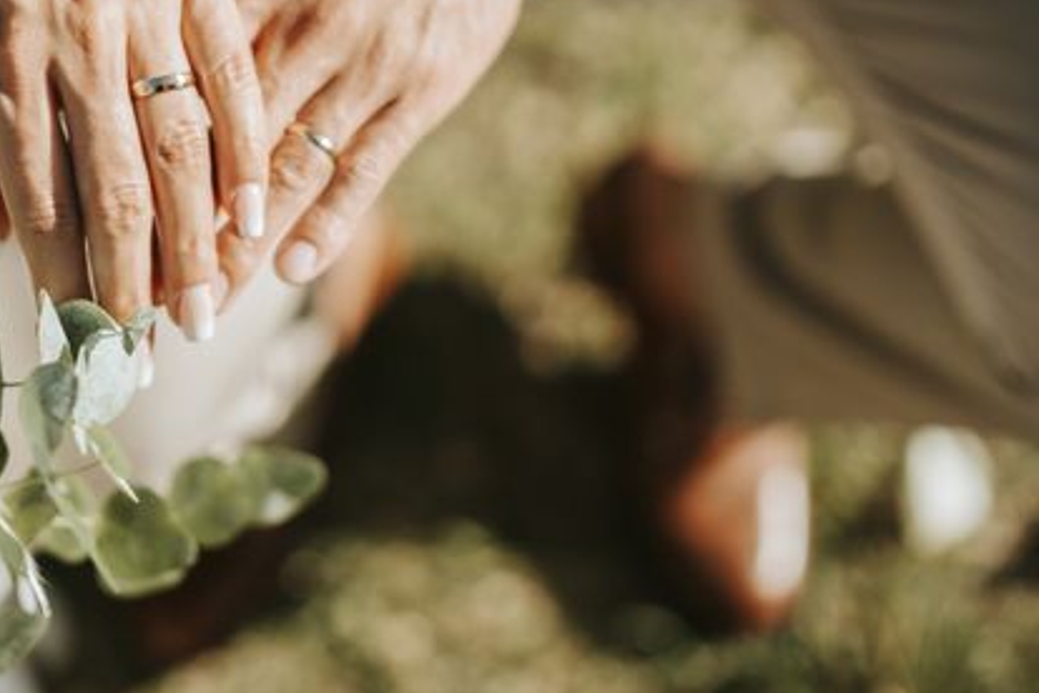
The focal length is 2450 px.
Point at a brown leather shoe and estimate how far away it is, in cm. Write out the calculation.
Location: (681, 420)
Edge pixels: (621, 164), (756, 626)
Size in pixels = sqrt((756 - 621)**2 + (626 - 164)**2) = 481 px
Real size ~ 24.7 cm
Depth = focal length * real size / size in pixels = 2450 * 24.7 / 481 = 125.8 cm
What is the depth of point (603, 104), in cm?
146.7
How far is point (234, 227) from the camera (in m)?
0.804
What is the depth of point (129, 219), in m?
0.778
